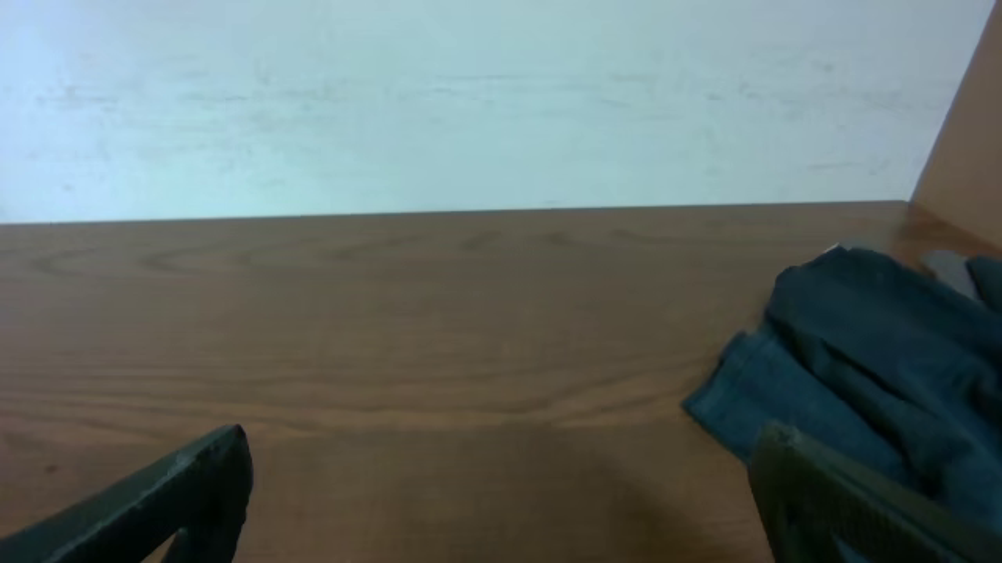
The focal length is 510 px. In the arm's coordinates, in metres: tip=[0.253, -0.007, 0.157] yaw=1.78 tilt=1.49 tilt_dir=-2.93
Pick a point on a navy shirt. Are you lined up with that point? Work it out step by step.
Navy shirt: at (861, 368)
Where the gripper would land, going straight down: below the picture
Gap right in the picture ≈ 0.210 m
Gap up in the picture ≈ 0.170 m
Picture right, in the arm's axes = (cos(yaw), sin(yaw)) = (cos(1.78), sin(1.78)) = (-0.208, 0.978)
Picture up, in the arm's axes = (-sin(yaw), cos(yaw)) = (-0.978, -0.208)
Move = gap right × picture right + gap up × picture up = 0.210 × (-0.208, 0.978) + 0.170 × (-0.978, -0.208) = (-0.210, 0.170) m
New position = tip + move = (0.253, -0.007) + (-0.210, 0.170) = (0.043, 0.163) m
Distance to move = √((-0.210)² + 0.170²) = 0.270 m
Lined up (within 0.02 m)? 0.270 ≥ 0.02, so no
